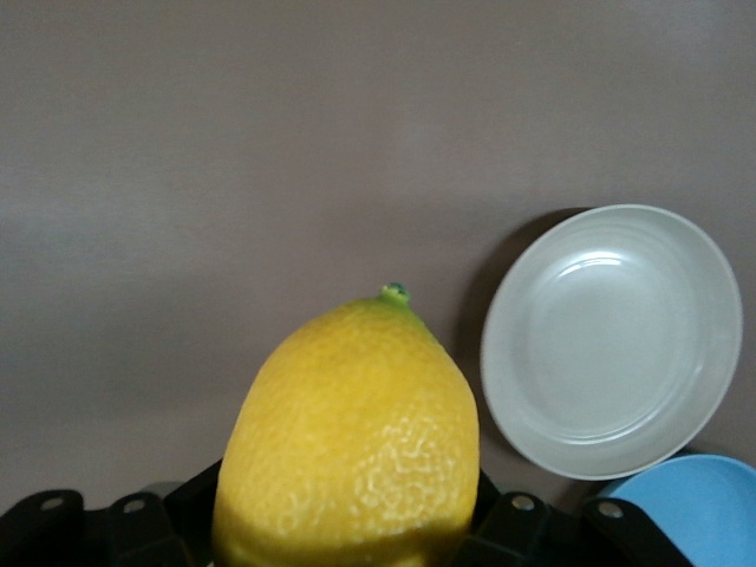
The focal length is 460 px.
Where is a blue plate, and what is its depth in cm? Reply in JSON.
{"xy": [699, 496], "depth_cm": 36.8}
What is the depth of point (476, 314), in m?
0.321
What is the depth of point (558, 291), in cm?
31.7
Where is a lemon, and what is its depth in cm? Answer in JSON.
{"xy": [350, 467], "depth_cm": 9.0}
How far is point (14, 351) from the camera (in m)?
0.278
